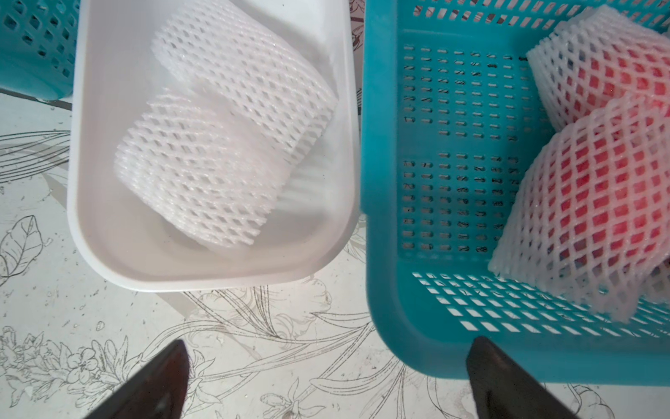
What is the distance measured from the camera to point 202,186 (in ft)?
0.561

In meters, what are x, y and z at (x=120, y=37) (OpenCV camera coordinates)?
(-0.144, -0.108, 0.183)

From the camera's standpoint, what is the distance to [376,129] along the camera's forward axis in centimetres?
13.2

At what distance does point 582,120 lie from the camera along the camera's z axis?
0.191 meters

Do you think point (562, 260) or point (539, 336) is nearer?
point (539, 336)

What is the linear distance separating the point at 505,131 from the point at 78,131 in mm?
309

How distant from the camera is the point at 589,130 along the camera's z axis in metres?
0.183

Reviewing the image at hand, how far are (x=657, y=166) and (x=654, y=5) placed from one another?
156 millimetres

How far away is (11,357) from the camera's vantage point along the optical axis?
19.9 centimetres

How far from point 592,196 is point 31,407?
385 millimetres

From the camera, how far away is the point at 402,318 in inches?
4.86

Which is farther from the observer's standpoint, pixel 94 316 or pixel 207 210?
pixel 94 316

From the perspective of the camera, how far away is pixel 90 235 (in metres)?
0.153

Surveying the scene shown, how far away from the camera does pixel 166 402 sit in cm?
8.5

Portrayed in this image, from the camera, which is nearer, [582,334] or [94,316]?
[582,334]

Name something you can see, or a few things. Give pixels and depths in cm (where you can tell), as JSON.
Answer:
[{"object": "white tray", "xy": [211, 283]}, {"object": "netted apples", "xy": [595, 192], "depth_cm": 17.1}]

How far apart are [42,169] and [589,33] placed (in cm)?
41.0

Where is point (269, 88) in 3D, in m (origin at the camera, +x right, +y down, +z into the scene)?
(-0.044, -0.075, 0.185)
